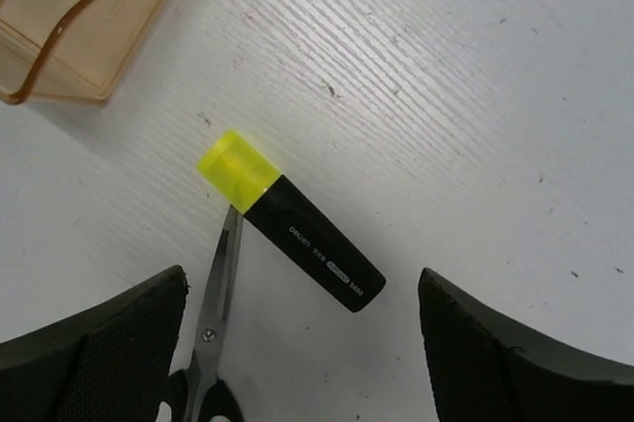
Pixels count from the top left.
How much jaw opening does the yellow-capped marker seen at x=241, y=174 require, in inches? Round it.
Best guess: 1 in.

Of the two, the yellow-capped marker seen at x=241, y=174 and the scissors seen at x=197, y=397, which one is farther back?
It's the scissors.

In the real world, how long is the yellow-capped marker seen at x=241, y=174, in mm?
103 mm or so.

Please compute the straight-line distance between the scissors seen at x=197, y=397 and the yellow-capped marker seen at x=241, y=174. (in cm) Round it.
Approximately 12 cm.

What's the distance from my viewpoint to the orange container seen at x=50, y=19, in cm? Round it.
That's 21 cm.

